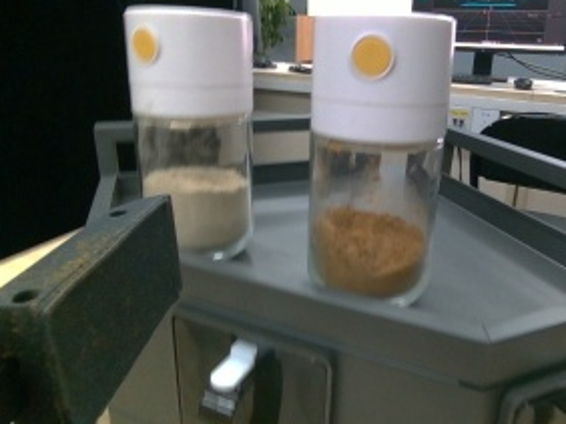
Which is closer to the camera if you compare the round yellow button at (372, 51) and the white-capped jar at (187, 41)? round yellow button
